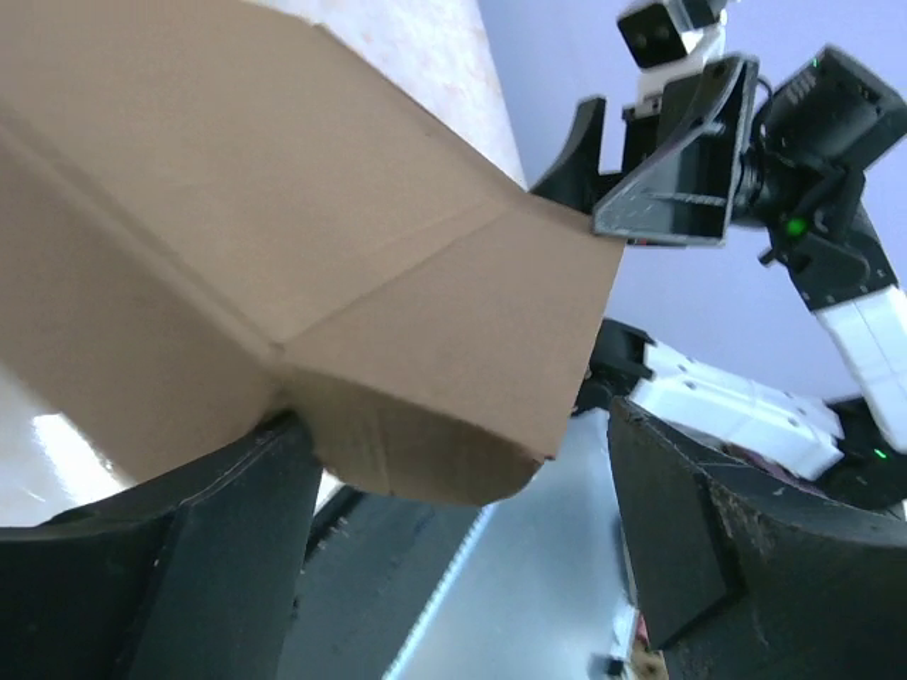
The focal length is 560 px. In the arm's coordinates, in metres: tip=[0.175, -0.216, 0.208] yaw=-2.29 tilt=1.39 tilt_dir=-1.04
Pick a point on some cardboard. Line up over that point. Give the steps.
Cardboard: at (244, 234)
Going straight down, the gripper lands at: (464, 412)
Gap right in the picture ≈ -0.048 m
Gap up in the picture ≈ 0.042 m
Picture right, in the arm's axes = (cos(yaw), sin(yaw)) = (cos(-2.29), sin(-2.29)) = (-0.659, -0.752)
Picture up, in the arm's axes = (-sin(yaw), cos(yaw)) = (0.752, -0.659)
Move = gap right * picture right + gap up * picture up = -0.048 * (-0.659, -0.752) + 0.042 * (0.752, -0.659) = (0.063, 0.008) m
New position = tip + move = (0.175, -0.216) + (0.063, 0.008) = (0.238, -0.208) m
Distance to move = sqrt(0.063^2 + 0.008^2) = 0.064 m
Lined up already (within 0.02 m)? 0.064 >= 0.02, so no
